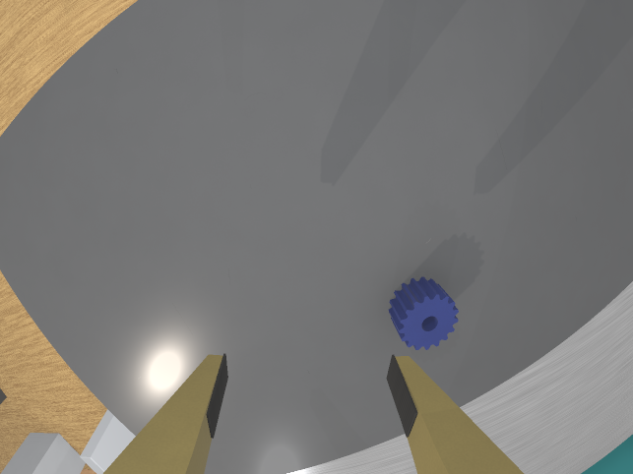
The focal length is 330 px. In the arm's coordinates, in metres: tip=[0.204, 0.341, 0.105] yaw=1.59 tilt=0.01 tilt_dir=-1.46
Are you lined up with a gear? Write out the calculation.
Gear: pixel (419, 307)
Going straight down, the gripper lands at: (305, 302)
Offset right in the image ≈ 0.060 m
Offset up in the image ≈ 0.009 m
Image right, in the arm's axes = (cos(yaw), sin(yaw)) = (cos(1.59), sin(1.59)) = (-0.019, 1.000)
Image up, in the arm's axes = (-sin(yaw), cos(yaw)) = (-1.000, -0.019)
Move = offset right × image right + offset up × image up = 0.060 × (-0.019, 1.000) + 0.009 × (-1.000, -0.019) = (-0.010, 0.060) m
Goal = tip + move = (0.204, 0.341) + (-0.010, 0.060) = (0.194, 0.401) m
Length of the move = √((-0.010)² + 0.060²) = 0.061 m
Lined up (within 0.02 m)? 0.061 ≥ 0.02, so no
